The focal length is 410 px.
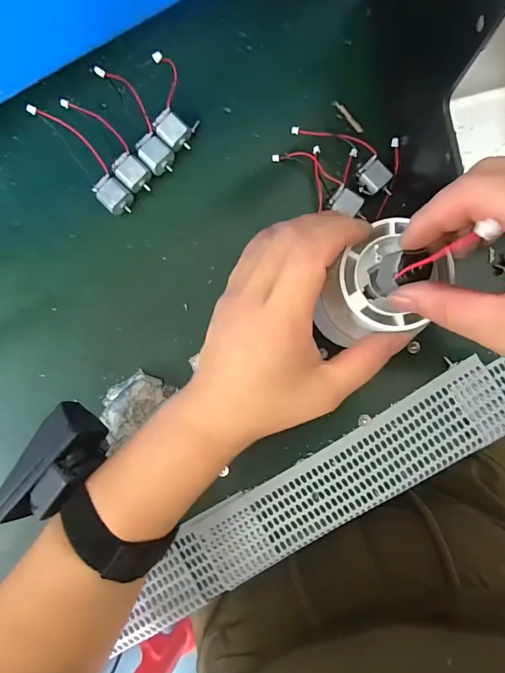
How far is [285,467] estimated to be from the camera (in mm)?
278

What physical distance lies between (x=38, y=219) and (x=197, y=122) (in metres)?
0.136

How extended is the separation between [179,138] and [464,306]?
21.8 centimetres

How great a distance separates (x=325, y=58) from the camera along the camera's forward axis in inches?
11.40

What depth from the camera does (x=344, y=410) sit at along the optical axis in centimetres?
27.7

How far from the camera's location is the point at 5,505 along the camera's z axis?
22.6cm

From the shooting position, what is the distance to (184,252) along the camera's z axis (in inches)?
11.47

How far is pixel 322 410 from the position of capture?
0.206 metres

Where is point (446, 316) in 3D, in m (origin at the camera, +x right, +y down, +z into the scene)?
(0.081, -0.008, 0.169)

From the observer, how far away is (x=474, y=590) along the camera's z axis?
27.9 centimetres

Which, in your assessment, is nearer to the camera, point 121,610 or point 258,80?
point 121,610

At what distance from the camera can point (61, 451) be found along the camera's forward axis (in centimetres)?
22.6

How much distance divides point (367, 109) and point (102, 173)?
7.32 inches

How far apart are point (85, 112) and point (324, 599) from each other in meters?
0.380

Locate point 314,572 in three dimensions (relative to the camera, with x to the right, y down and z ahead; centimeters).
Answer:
(4.7, 18.0, 30.4)

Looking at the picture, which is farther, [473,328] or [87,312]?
[87,312]

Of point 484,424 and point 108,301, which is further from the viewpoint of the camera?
point 108,301

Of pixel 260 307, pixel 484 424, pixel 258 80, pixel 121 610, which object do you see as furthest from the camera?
pixel 258 80

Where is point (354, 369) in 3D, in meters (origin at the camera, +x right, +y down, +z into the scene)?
(0.050, 0.016, 0.201)

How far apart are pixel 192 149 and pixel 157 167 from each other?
0.029 m

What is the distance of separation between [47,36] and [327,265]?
24.1cm

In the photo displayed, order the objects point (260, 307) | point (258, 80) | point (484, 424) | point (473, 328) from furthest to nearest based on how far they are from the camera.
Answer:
point (258, 80)
point (484, 424)
point (260, 307)
point (473, 328)

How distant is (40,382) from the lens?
295mm
